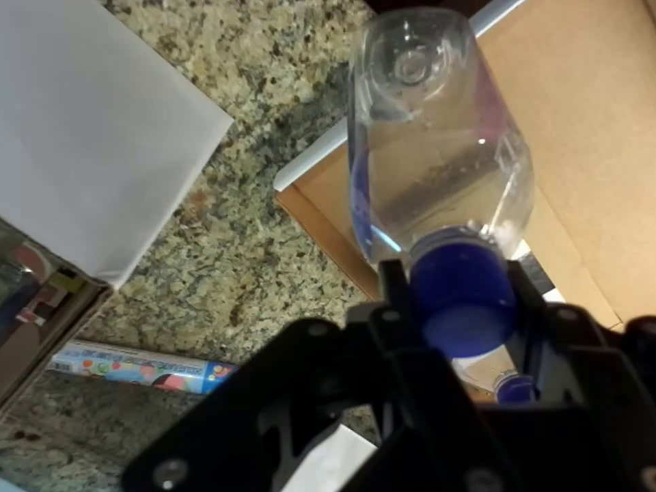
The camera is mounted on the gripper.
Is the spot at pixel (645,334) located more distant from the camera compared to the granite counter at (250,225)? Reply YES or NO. NO
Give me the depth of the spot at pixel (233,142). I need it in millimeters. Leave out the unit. 442
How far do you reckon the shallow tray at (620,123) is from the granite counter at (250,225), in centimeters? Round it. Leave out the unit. 34
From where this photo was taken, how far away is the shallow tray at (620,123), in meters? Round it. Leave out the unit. 0.41
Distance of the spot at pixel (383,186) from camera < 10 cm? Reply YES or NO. NO
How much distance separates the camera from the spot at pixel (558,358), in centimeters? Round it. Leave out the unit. 11
